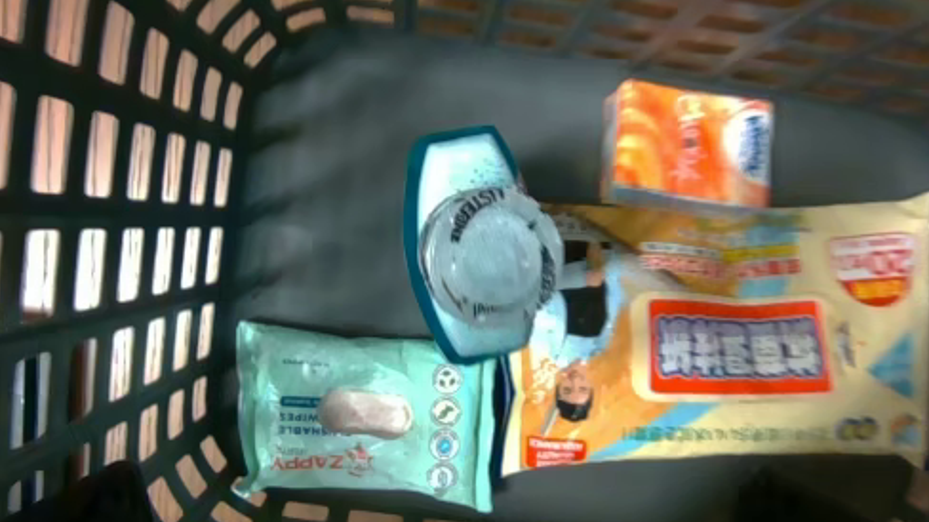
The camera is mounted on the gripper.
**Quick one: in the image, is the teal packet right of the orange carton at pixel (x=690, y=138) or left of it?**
Left.

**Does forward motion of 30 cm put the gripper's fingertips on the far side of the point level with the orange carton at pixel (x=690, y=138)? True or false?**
True.

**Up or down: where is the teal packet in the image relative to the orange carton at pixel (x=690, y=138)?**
Down.

